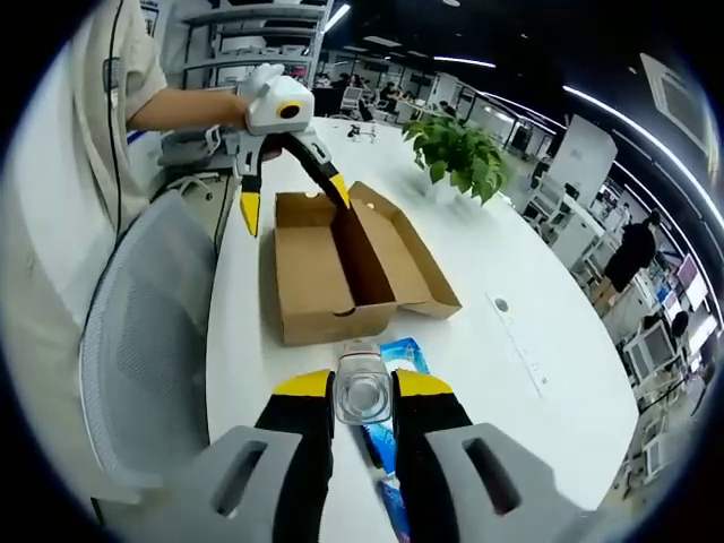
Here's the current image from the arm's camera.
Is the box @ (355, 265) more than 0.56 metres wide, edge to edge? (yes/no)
No
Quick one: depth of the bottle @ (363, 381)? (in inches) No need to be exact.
About 4 inches
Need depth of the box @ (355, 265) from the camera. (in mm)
About 440 millimetres
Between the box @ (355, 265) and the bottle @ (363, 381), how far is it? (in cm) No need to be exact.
About 34 centimetres
